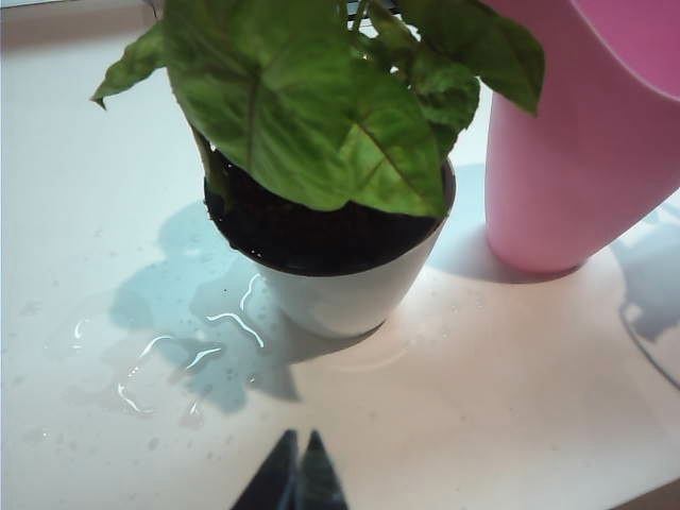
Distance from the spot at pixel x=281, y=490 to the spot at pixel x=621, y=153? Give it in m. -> Roughly 0.245 m
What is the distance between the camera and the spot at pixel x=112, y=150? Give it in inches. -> Roughly 18.0 in
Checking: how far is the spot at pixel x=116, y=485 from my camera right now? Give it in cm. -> Roughly 29.0 cm
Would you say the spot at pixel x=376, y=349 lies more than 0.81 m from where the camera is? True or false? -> False
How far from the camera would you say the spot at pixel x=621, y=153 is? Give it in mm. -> Roughly 250 mm
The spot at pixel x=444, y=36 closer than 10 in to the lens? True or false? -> True
